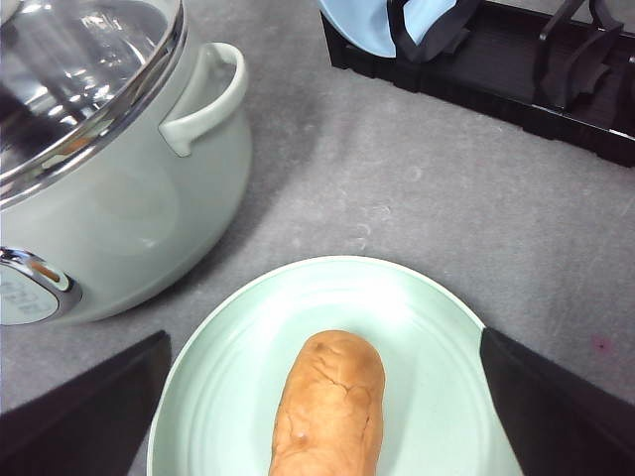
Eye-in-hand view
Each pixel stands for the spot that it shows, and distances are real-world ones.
Distance between pixel x=606, y=360 and pixel x=389, y=438 please
No need to be exact. Answer in a sentence. Measured in 3D, the distance from pixel x=606, y=360 to pixel x=389, y=438 is 5 in.
Depth reading at pixel x=434, y=292? No need to be exact. Answer in a sentence. In camera coordinates, pixel x=434, y=292 has a depth of 10 in.
distance camera pixel x=230, y=34
No need to be exact. Answer in a sentence. Pixel x=230, y=34 appears at a camera distance of 20 in.
